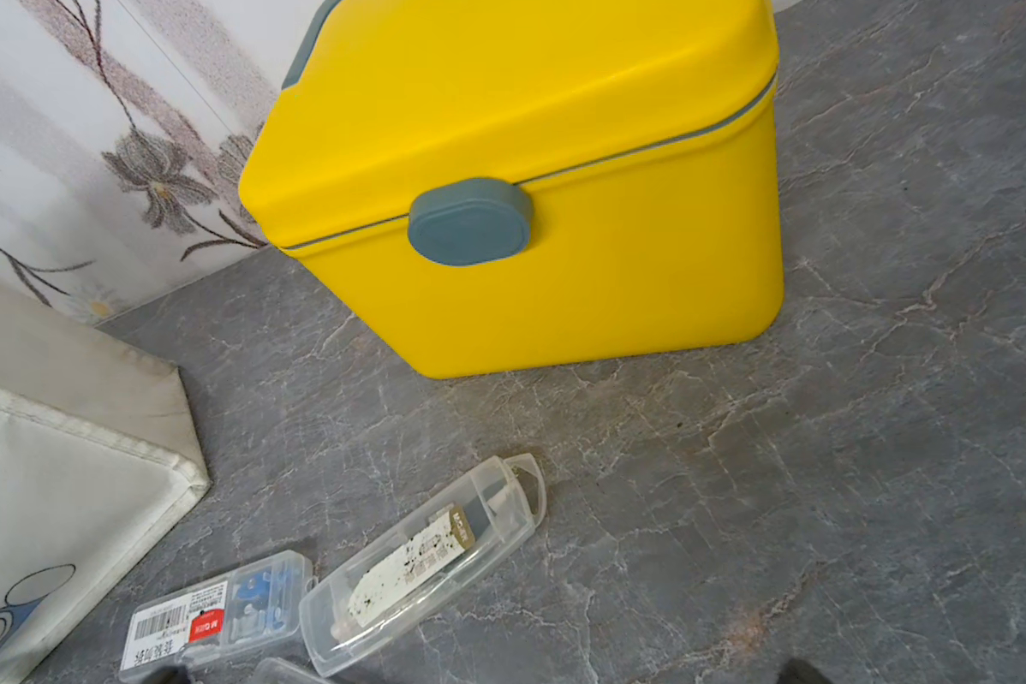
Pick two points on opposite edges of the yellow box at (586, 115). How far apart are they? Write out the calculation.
Physical span ≈ 20.2 cm
Opposite edges: (251, 156), (772, 93)
Span in the image = √((772 - 251)² + (156 - 93)²) = 525 px
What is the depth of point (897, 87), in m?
0.30
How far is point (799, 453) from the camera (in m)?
0.24
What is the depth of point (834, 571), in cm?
21.3
